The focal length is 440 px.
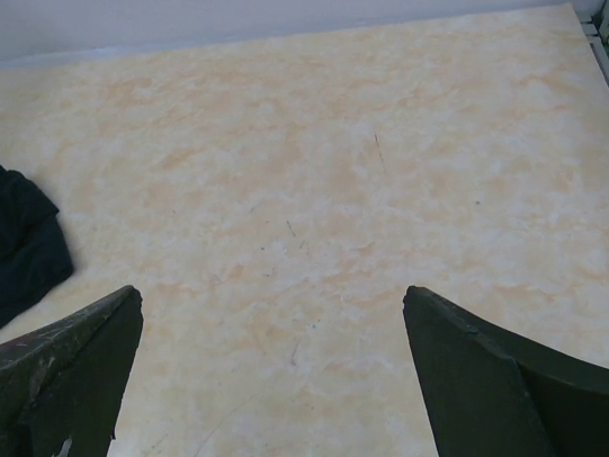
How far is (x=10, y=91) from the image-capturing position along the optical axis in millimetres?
756

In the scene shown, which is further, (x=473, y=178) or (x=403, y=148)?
(x=403, y=148)

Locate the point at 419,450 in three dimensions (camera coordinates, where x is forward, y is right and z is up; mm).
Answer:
(358, 93, -181)

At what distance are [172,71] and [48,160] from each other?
236 mm

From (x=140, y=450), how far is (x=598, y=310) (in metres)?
0.43

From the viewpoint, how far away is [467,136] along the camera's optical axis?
1.746 ft

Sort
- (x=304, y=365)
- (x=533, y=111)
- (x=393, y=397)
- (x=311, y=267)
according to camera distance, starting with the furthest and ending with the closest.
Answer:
(x=533, y=111) > (x=311, y=267) > (x=304, y=365) > (x=393, y=397)

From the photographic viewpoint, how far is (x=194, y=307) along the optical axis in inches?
18.18

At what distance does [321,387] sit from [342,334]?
0.05 meters

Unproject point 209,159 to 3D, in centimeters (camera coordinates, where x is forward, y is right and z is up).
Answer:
(58.0, -12.5, 9.1)

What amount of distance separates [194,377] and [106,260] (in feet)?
0.63

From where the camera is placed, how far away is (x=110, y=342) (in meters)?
0.12

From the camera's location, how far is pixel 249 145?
1.912ft

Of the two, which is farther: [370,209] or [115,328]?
[370,209]

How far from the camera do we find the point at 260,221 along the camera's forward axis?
511 millimetres

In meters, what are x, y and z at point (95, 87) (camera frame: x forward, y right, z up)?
(0.718, -0.348, 0.235)

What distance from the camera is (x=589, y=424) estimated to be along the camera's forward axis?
0.06 meters

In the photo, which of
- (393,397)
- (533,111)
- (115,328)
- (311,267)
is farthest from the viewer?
(533,111)

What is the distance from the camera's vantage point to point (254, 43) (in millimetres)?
709

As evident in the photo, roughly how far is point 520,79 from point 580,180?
6.71 inches

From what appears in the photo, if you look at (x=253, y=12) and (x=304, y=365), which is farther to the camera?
(x=253, y=12)

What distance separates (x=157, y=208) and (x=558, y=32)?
1.920ft

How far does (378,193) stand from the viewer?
0.51 meters
